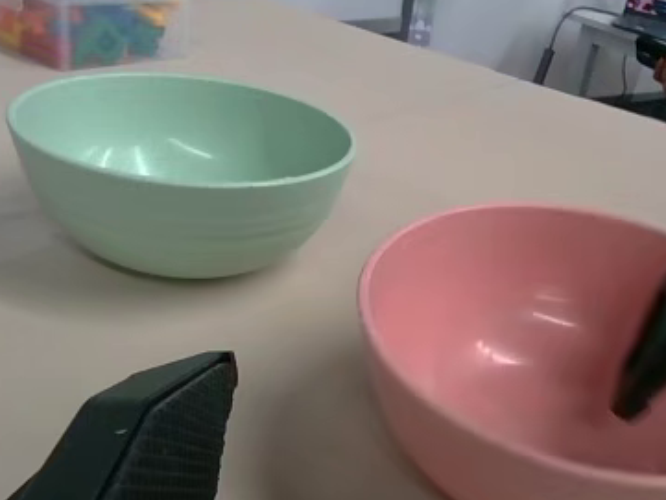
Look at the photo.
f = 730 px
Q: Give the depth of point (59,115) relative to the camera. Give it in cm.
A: 33.7 cm.
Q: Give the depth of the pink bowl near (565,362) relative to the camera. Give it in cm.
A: 26.4 cm.
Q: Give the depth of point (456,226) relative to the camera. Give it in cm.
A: 25.9 cm.
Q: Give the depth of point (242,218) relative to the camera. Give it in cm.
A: 27.9 cm.
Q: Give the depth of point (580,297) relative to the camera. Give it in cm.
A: 27.0 cm.
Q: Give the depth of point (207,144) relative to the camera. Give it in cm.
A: 38.6 cm.
